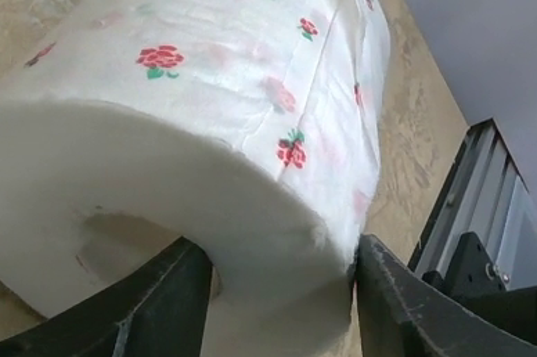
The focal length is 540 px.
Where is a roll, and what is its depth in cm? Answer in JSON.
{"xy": [201, 103], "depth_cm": 10.9}
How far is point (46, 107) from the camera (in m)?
0.106
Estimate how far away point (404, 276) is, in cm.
11.0
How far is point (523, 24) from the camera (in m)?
0.538
